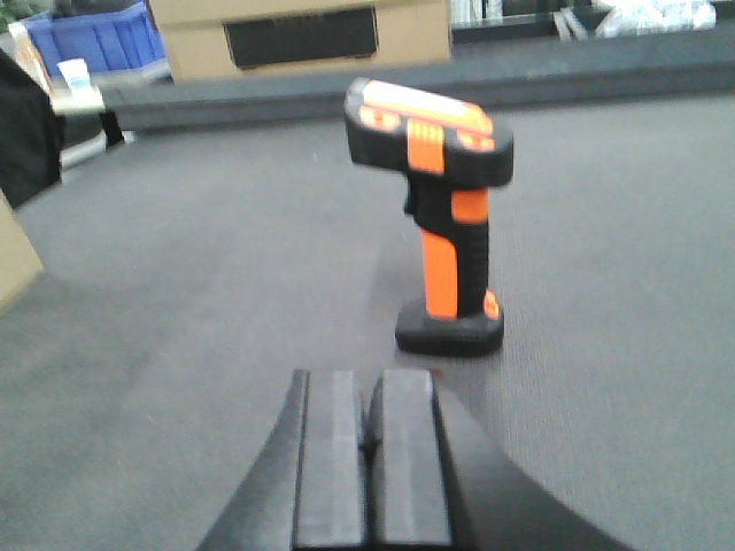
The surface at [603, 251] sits 0.499 m from the camera.
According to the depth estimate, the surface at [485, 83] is 0.871 m from the camera.
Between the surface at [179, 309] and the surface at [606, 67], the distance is 0.682 m.
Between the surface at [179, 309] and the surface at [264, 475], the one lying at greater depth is the surface at [179, 309].
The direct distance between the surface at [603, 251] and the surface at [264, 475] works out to 0.470 m.
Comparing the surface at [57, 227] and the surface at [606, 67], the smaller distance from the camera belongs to the surface at [57, 227].
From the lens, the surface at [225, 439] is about 0.362 m away.
